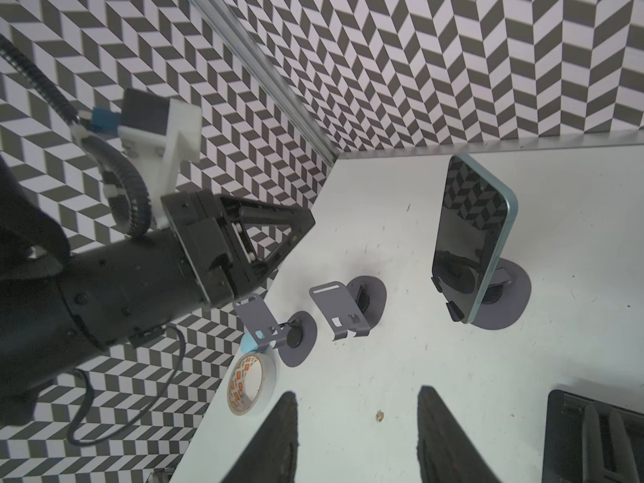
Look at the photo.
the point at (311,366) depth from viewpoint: 16.1 inches
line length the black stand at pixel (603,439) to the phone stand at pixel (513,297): 5.4 inches
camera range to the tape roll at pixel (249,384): 18.8 inches
